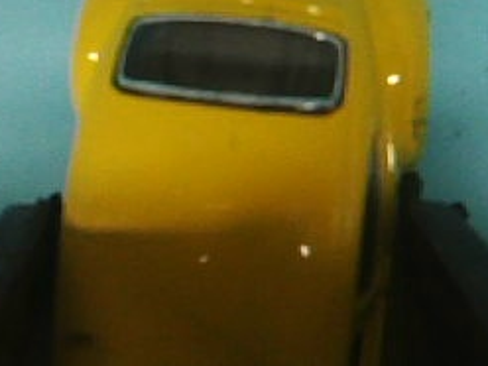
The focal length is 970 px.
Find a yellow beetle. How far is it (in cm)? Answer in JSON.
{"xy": [250, 83], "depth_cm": 10.8}
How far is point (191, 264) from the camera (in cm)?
10.4
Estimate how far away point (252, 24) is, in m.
0.110
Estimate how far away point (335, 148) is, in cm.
10.6
